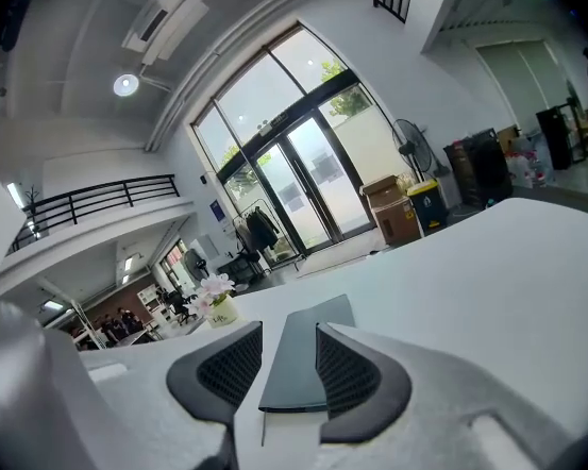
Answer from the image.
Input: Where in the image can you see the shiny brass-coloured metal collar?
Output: I can't see the shiny brass-coloured metal collar here.
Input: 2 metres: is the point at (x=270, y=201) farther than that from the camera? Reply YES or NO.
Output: YES
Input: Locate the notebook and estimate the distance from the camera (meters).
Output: (x=319, y=315), 0.32 metres
